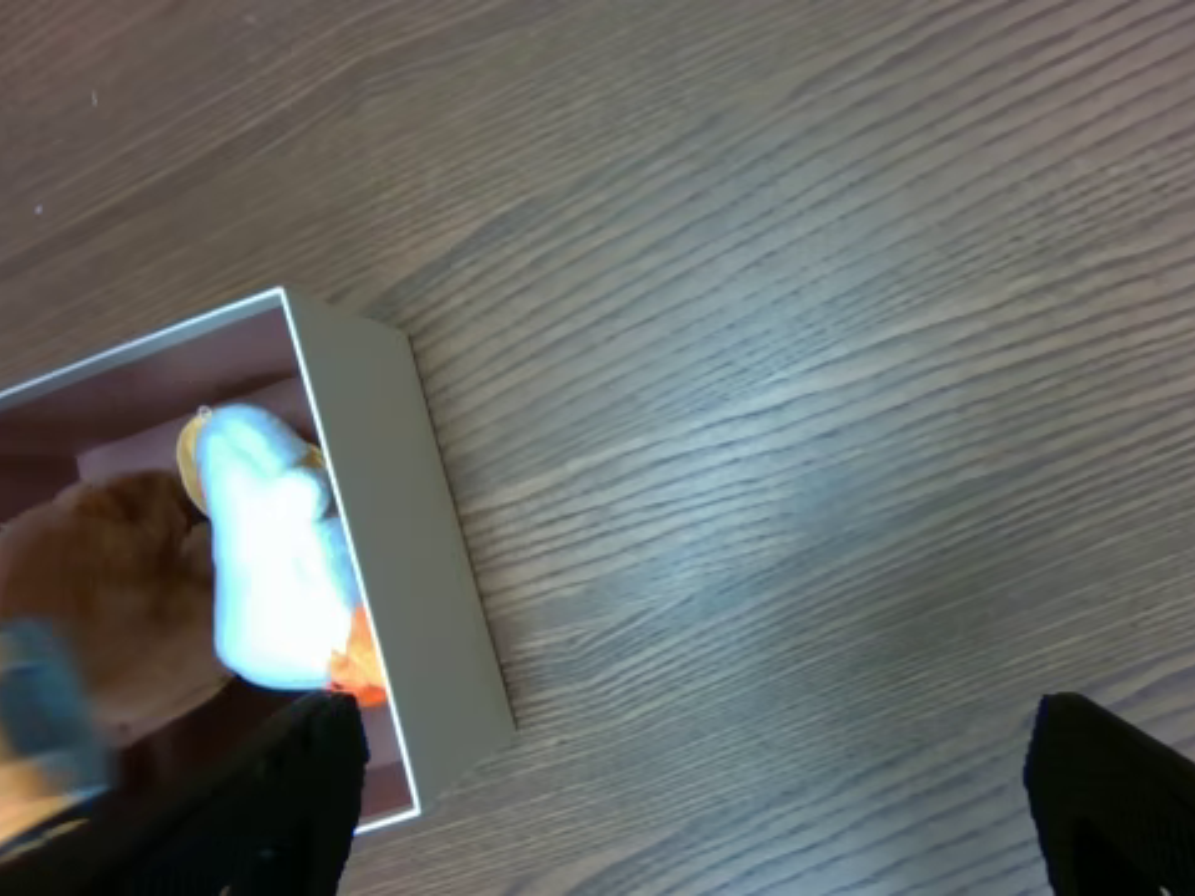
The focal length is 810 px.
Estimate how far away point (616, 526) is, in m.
0.359
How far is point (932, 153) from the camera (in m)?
0.345
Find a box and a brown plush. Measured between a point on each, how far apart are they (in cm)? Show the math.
Box: pixel (327, 349), depth ≈ 30.4 cm
Brown plush: pixel (95, 568), depth ≈ 31.2 cm
Difference across the image ≈ 12.7 cm
Depth difference = 31.2 - 30.4 = 0.8 cm
Straight-line distance = sqrt(difference across the image^2 + depth difference^2) = sqrt(12.7^2 + 0.8^2) = 12.7 cm
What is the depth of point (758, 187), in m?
0.357
